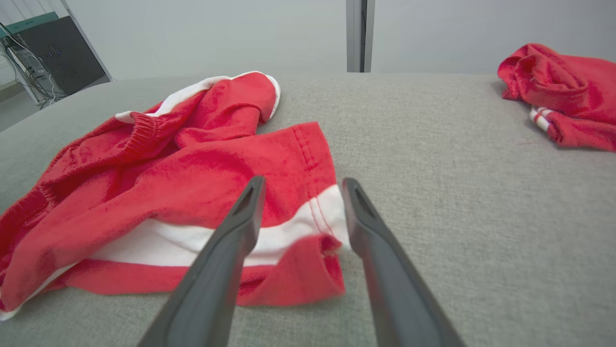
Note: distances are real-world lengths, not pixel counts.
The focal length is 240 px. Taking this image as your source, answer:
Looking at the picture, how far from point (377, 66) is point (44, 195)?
26.26 inches

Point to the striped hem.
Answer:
[320,217]

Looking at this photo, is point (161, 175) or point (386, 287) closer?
point (386, 287)

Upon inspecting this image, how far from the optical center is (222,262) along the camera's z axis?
7.0cm

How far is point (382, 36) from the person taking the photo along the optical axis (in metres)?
0.579

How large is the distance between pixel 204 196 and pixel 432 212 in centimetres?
14.7

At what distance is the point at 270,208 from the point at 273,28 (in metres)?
0.641

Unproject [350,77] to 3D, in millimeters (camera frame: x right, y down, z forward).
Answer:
(65, -136, 351)

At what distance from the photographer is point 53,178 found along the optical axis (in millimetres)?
163

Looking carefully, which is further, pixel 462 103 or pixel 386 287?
pixel 462 103

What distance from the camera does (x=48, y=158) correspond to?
259 millimetres

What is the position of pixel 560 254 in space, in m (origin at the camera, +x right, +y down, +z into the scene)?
(0.143, 0.047, 0.125)

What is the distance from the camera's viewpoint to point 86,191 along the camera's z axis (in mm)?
168

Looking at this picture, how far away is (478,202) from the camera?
15.4cm

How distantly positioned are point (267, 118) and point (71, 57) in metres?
2.132

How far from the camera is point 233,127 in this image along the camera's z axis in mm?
201

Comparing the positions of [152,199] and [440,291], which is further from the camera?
[152,199]

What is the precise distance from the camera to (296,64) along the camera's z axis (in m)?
0.682
